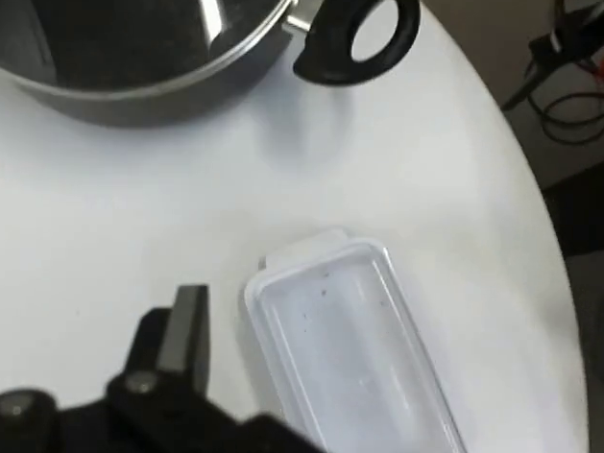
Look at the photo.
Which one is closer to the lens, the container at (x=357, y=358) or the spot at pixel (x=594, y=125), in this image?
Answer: the container at (x=357, y=358)
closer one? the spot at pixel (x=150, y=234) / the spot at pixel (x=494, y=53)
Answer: the spot at pixel (x=150, y=234)
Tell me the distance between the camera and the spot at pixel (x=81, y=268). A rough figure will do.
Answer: ~0.50 meters
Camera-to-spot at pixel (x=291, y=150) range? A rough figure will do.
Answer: ~0.51 meters
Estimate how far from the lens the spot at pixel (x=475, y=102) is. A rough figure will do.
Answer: ~0.51 meters
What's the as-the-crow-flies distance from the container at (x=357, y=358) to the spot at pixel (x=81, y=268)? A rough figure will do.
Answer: ~0.21 meters
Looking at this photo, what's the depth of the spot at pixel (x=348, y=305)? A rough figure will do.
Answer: ~0.49 meters
